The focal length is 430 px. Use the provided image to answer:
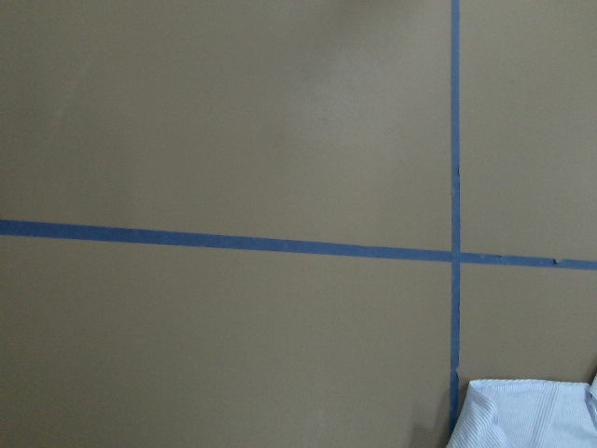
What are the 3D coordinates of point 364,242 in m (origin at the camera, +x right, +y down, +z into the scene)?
(0.054, 0.013, 0.362)

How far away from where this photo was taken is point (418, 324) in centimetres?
37.5

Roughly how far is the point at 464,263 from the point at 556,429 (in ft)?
0.63

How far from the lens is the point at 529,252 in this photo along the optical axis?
42.4cm

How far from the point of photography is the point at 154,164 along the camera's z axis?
1.014ft

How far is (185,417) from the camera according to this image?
0.989 ft

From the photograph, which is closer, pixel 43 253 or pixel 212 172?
pixel 43 253

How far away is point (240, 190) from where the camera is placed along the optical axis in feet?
1.08

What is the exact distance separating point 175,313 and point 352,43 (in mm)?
267

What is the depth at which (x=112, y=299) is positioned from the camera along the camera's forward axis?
29.3 centimetres

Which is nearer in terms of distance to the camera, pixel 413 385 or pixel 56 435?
pixel 56 435

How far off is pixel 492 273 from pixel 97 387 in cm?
34.2

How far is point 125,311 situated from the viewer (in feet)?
0.97

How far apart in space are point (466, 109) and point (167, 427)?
1.224 feet

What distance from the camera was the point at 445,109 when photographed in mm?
406

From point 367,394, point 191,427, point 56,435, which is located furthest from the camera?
point 367,394

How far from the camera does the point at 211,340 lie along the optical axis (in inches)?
12.32

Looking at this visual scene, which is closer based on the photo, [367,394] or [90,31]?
[90,31]

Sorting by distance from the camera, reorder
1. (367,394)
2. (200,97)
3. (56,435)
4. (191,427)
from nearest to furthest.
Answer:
(56,435) → (191,427) → (200,97) → (367,394)

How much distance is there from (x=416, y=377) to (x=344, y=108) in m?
0.24

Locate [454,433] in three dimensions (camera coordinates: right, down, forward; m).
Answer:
(0.135, 0.179, 0.375)

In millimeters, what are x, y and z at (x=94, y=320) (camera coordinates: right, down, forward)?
(-136, 62, 288)

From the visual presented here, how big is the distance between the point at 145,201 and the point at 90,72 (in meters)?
0.10
